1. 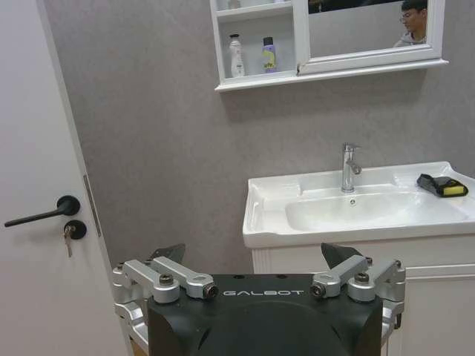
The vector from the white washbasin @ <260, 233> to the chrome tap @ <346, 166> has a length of 506 millimeters.
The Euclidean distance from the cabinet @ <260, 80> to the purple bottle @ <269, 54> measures 96 millimeters.
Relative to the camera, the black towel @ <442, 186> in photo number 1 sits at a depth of 982 millimeters.
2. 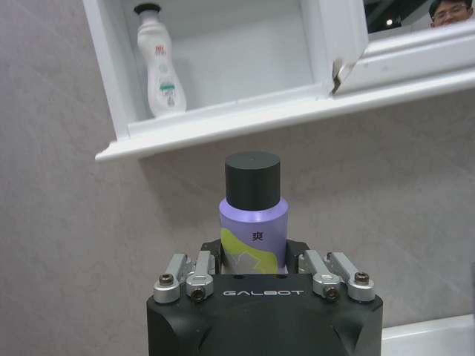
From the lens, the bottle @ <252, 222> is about 176 millimeters away.
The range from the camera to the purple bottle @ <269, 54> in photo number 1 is 1022 millimeters.
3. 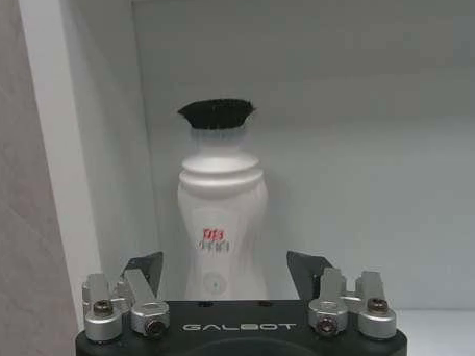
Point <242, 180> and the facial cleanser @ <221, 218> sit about 20 millimeters from each other.
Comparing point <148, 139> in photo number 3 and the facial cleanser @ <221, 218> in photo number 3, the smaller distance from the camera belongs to the facial cleanser @ <221, 218> in photo number 3.
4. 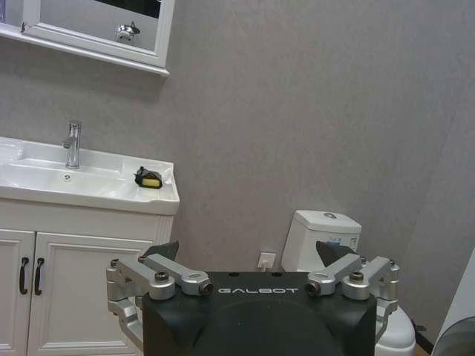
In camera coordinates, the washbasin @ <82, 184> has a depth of 1128 millimeters.
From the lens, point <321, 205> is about 1588 millimeters away.
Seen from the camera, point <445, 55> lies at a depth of 1548 millimeters.
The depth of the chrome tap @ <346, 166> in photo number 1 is 1108 millimeters.
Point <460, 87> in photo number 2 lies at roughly 330 millimeters from the camera.
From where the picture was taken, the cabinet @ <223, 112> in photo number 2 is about 362 millimeters away.
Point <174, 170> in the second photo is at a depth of 474 millimeters.
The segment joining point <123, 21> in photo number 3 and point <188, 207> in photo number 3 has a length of 108 millimeters.
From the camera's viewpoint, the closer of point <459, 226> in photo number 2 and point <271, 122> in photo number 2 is point <271, 122> in photo number 2.
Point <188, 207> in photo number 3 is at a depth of 194 millimeters.
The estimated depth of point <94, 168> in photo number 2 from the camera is 481 millimeters.
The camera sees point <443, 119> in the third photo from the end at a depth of 445 millimeters.
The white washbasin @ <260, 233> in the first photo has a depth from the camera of 808 millimeters.
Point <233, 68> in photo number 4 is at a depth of 1289 millimeters.
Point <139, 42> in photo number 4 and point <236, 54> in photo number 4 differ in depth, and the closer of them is point <139, 42> in photo number 4.
